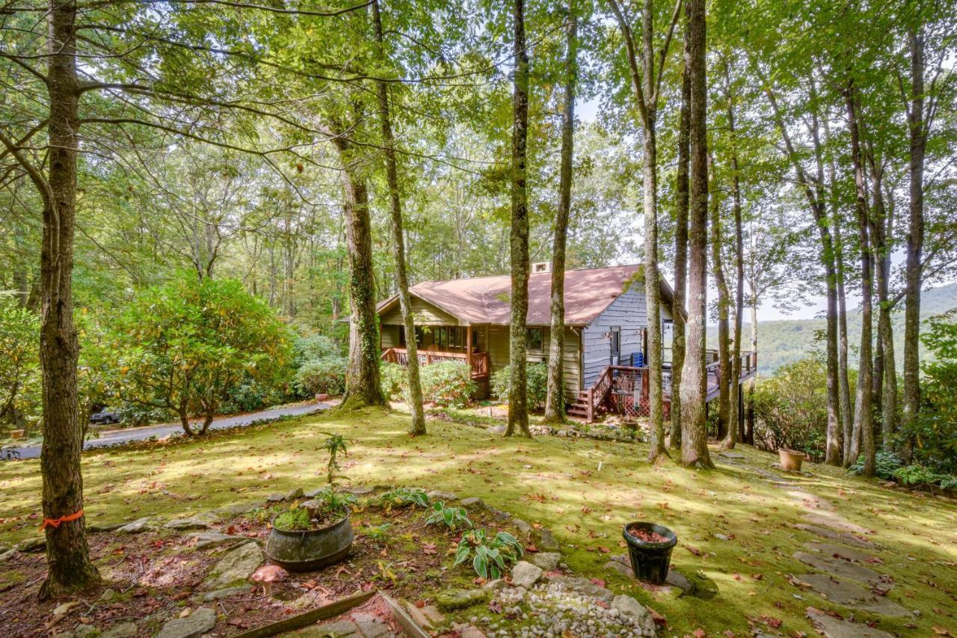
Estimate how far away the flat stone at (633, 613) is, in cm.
247.9
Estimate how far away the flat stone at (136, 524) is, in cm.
351.2
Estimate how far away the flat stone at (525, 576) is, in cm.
283.3
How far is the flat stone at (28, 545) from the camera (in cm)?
318.0
